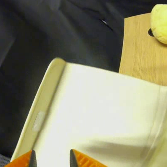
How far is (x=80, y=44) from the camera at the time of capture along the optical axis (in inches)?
31.35

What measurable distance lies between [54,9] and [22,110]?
0.650 meters

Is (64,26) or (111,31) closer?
(64,26)

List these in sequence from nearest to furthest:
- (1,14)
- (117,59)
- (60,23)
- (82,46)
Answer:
(1,14), (60,23), (82,46), (117,59)

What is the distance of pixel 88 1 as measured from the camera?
2.269ft

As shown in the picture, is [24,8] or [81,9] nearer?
[24,8]

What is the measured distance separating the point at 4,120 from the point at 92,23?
2.633 ft

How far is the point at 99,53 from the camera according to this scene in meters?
0.865

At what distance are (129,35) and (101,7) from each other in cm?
35.9

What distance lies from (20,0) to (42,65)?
44.6cm

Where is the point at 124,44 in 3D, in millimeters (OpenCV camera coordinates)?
(178, -189, 553)

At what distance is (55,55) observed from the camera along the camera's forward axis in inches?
29.33

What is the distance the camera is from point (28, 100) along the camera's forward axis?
65.4 centimetres

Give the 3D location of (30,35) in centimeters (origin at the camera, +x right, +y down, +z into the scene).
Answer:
(-25.8, -28.9, 63.2)

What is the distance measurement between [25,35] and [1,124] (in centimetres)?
52.7

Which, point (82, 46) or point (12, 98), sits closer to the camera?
point (12, 98)

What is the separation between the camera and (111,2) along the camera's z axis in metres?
0.695

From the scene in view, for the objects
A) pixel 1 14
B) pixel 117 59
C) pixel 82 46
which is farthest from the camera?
pixel 117 59

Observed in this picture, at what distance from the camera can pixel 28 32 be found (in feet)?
2.054

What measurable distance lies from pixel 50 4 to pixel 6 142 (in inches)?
35.67

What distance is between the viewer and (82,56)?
832 millimetres

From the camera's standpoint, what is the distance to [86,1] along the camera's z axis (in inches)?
27.14

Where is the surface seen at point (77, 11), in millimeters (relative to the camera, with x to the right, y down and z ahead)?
(-4, -485, 709)
